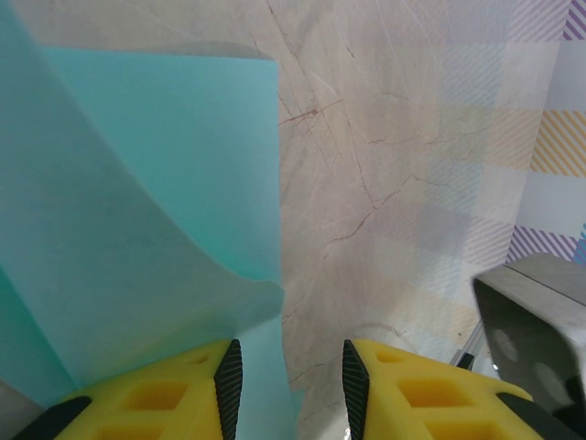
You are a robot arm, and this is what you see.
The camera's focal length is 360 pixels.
Is the thin turquoise paper sheet at (139, 160) at a distance of less than 40 mm from the tips of the gripper fingers?
[A] No
[B] Yes
Answer:
[A]
